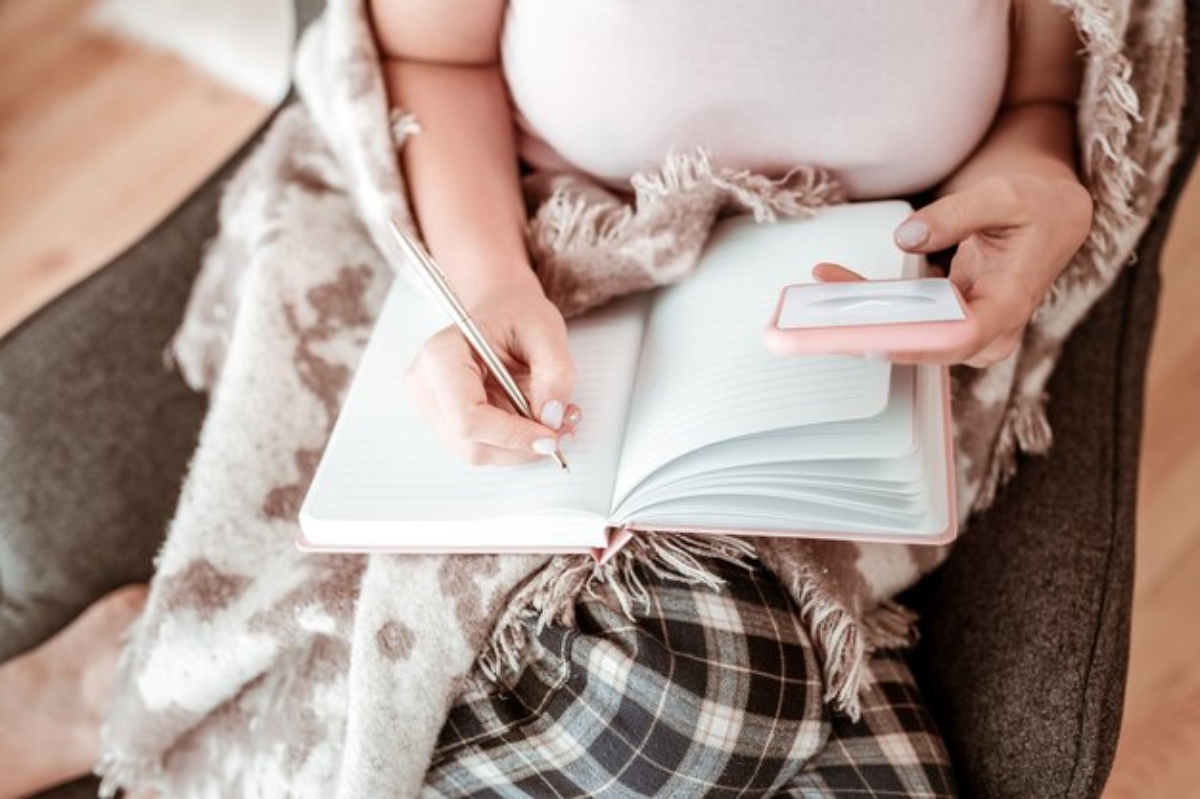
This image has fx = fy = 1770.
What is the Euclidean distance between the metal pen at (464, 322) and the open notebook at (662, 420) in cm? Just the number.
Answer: 9.8
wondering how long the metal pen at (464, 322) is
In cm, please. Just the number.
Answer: 13.5
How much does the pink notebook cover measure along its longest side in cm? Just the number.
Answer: 28.8
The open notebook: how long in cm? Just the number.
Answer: 28.2
